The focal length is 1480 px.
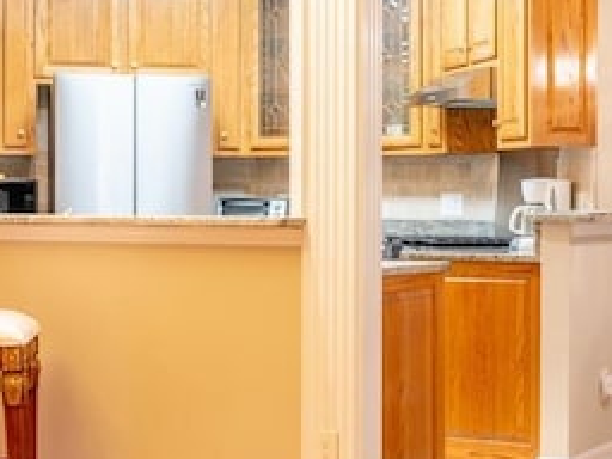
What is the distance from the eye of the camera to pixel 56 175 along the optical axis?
7648 millimetres

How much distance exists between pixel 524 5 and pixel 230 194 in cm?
261

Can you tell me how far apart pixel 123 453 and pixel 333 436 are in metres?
0.79

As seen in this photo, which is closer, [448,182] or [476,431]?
[476,431]

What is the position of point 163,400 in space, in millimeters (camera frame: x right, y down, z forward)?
(-445, 536, 4666)

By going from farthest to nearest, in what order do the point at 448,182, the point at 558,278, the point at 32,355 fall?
the point at 448,182 → the point at 558,278 → the point at 32,355

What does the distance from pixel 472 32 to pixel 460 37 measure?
0.14m

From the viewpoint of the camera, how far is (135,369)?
4714 millimetres

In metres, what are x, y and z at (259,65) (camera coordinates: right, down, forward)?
(-0.25, -0.88, 7.89)

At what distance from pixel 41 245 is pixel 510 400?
1962 mm

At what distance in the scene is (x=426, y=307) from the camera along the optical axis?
4.83 metres

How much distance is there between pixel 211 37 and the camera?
7.88m

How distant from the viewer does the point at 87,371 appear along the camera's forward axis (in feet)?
15.8

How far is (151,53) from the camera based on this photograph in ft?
25.8

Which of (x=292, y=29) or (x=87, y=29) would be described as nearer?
(x=292, y=29)

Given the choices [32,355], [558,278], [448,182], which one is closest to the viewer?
[32,355]

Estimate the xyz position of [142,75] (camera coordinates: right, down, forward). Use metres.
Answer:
(-0.86, -0.81, 7.76)

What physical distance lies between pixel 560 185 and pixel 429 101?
85cm

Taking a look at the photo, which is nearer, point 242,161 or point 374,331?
point 374,331

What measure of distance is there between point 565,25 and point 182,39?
8.22ft

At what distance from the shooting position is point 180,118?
7767mm

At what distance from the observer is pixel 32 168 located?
25.7 feet

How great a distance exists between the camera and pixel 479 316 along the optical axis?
228 inches
